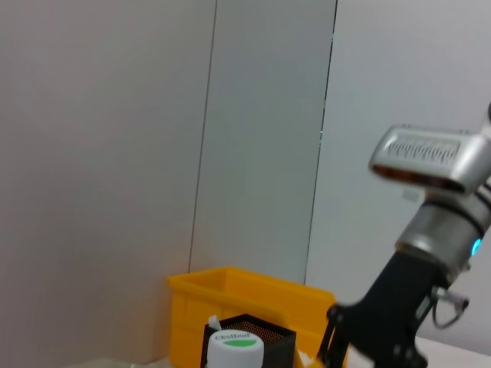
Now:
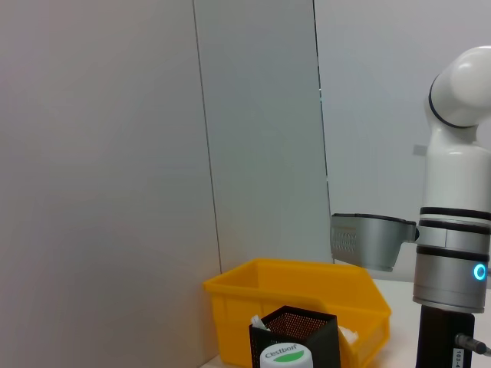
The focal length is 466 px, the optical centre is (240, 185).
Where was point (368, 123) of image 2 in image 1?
[363, 159]
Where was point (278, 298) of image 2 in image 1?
[240, 306]
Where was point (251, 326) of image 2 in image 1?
[207, 325]
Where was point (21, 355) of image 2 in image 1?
out of view
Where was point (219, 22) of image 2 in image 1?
[237, 25]
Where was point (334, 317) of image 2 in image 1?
[294, 333]
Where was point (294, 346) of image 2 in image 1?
[248, 334]
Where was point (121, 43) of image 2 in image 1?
[136, 18]
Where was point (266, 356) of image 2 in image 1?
[216, 338]
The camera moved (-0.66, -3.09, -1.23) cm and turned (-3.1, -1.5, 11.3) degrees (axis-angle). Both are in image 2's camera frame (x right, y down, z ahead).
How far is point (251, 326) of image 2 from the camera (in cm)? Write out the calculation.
Same point in image 1: (207, 325)
Lens distortion: small
Corrected for the turn = (207, 325) rotated by (3.1, 1.5, -11.3) degrees = (245, 300)
Shift in y = 300 − 326 = -26 px
Pixels from centre = 300 − 185 = 115 px
Depth = (focal length × move down − pixels from centre × move ahead) / shift = (466 × (-3.09) − 115 × (-1.23)) / (-26) = (-1439.94 − (-141.45)) / (-26) = -1298.49 / (-26) = 49.9 cm
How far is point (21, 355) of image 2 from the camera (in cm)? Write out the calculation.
Same point in image 1: out of view, so can't triangulate
Estimated depth ≈ 44.9 cm
